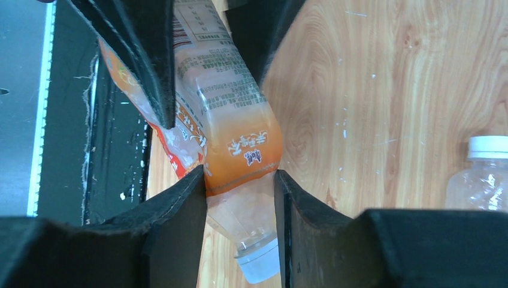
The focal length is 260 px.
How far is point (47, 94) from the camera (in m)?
0.290
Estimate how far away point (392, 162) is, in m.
0.275
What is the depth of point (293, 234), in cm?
8.7
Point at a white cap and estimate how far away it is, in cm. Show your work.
Pixel: (487, 146)
Edge pixels: (487, 135), (487, 158)
Size in the image = 158 − 135 = 23 px
Real size ≈ 2.1 cm
Distance from the camera = focal length × real size ÷ size in the image = 260 × 2.1 ÷ 23 = 23.7 cm
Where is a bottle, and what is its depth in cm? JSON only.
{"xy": [477, 190], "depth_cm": 23.3}
